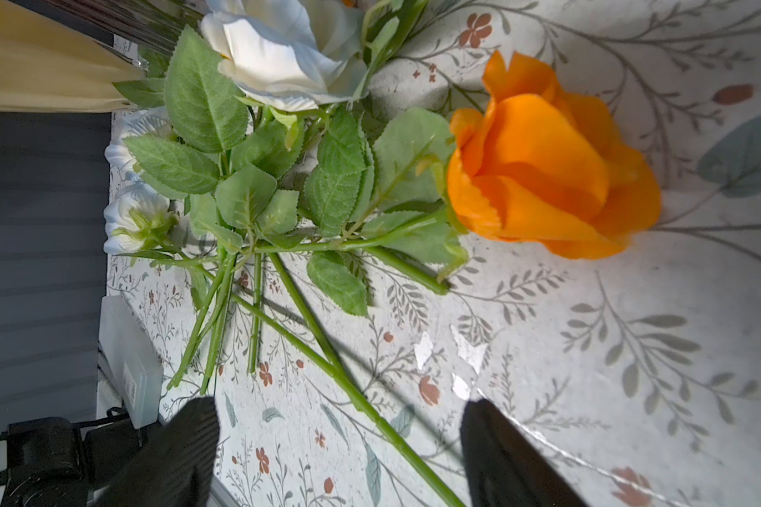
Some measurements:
Prompt: How deep is the orange rose at (x=548, y=180) relative to the fingertips, in the gripper's pointing direction?
Options: 0.054 m | 0.036 m
Response: 0.036 m

Prompt: How far does the orange rose at (x=548, y=180) sit to either side of the jaws?
Options: 0.058 m left | 0.058 m right
Response: 0.058 m right

Prompt: Is the stem at (x=315, y=358) at a distance of less than 0.06 m from the tips of the gripper fingers?
Options: No | Yes
Response: No

Prompt: Please tell me how far I should go up or down in the tool frame to center on the orange rose at (x=548, y=180).
Options: 0.046 m up | 0.046 m down
Response: 0.046 m up

